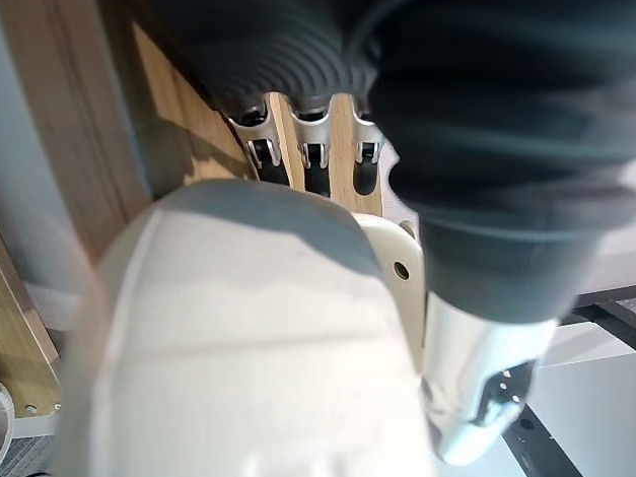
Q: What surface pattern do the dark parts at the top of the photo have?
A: Ribbed ridges
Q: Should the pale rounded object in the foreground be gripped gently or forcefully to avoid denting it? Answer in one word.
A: Gently
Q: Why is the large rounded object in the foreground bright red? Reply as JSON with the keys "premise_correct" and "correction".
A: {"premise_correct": false, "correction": "The large rounded object in the foreground is cream or off-white, not bright red."}
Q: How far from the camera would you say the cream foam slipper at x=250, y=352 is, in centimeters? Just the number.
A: 6.8
